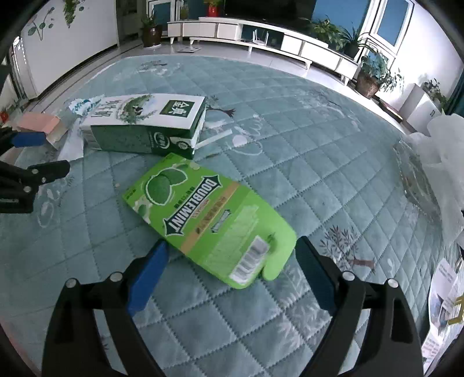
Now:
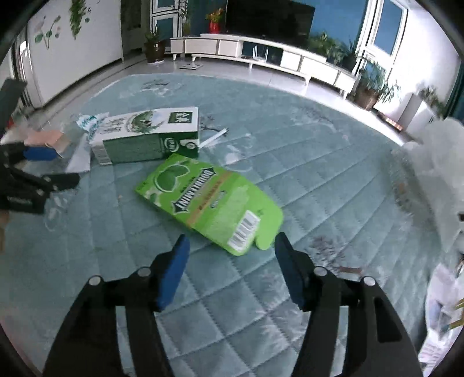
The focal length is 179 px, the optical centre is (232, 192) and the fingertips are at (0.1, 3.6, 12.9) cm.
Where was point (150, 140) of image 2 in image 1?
[137, 132]
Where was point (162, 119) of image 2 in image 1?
[155, 107]
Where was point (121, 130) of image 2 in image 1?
[110, 116]
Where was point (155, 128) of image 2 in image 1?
[144, 118]
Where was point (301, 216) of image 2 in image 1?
[315, 205]
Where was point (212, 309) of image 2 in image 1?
[224, 309]
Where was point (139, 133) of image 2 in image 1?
[125, 123]
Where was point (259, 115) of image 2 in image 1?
[266, 96]
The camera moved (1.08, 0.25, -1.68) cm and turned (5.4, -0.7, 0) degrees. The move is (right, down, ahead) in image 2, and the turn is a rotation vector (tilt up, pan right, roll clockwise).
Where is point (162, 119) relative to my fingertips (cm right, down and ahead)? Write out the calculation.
Match in image 1: (155, 107)
Lens distortion: too large to triangulate
Depth: about 17.2 cm
Right of the camera: about -7.7 cm
Down from the camera: about -8.1 cm
Offset = (right, down, depth) - fingertips = (-7.7, -8.1, 17.2) - (0.1, 3.6, 12.9) = (-7.8, -11.7, 4.3) cm
Between the fingers? no
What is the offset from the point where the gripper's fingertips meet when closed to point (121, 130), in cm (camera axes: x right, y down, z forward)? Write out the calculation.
Match in image 1: (110, 116)
Lens distortion: too large to triangulate
Depth: about 15.8 cm
Right of the camera: about -12.1 cm
Down from the camera: about -6.8 cm
Offset = (right, down, depth) - fingertips = (-12.1, -6.8, 15.8) - (0.1, 3.6, 12.9) = (-12.2, -10.4, 2.9) cm
Between the fingers? no
